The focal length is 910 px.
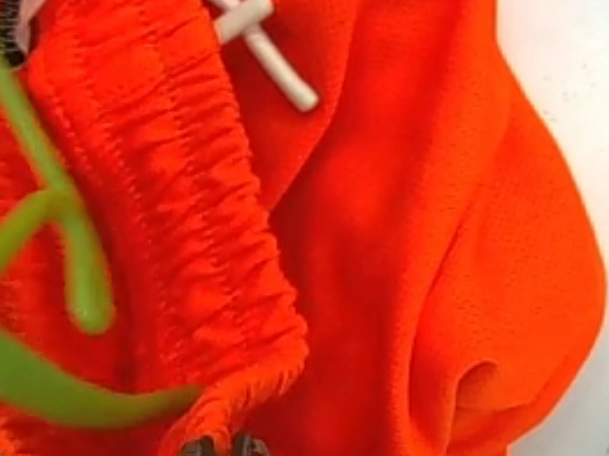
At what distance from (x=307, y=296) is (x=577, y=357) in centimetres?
7.0

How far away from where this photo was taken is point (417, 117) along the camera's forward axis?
221 millimetres

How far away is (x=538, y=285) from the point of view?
0.736 ft

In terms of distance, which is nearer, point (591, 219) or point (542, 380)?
point (542, 380)

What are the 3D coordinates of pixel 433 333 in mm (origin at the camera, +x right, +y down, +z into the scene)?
(30, 25, 213)

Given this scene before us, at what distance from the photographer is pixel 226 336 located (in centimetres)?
19.2

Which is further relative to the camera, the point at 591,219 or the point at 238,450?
the point at 591,219

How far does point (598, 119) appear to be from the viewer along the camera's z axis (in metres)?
0.245

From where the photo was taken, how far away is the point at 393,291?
215 mm

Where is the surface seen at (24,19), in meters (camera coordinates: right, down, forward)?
(-0.068, -0.050, 0.222)

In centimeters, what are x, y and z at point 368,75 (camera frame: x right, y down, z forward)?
(1.5, -3.6, 22.8)

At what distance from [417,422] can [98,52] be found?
112 millimetres

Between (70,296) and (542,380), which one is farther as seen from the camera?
(542,380)

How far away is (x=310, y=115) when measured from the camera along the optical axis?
0.230 meters

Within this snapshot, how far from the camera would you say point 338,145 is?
0.233 metres

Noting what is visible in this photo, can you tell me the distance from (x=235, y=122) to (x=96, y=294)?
0.048m

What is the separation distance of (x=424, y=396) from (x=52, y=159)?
10.1 centimetres

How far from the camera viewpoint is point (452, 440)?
0.762ft

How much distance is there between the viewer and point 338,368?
0.224 m

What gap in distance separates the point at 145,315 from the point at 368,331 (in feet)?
0.180

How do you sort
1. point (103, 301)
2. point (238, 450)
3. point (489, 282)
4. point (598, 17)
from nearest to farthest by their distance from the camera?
point (238, 450) → point (103, 301) → point (489, 282) → point (598, 17)

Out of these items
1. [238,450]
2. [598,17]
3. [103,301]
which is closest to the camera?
[238,450]
